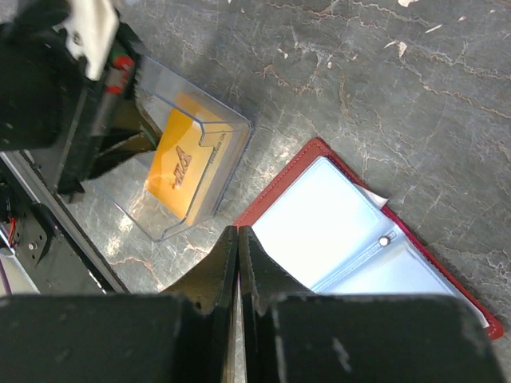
<question>Is the red card holder at [317, 149] to the gripper's left or to its right?</question>
<answer>right</answer>
<question>How far is the red card holder at [317, 149] in front of your fingers, counting only the direction they point?</question>
<answer>0.088 m</answer>
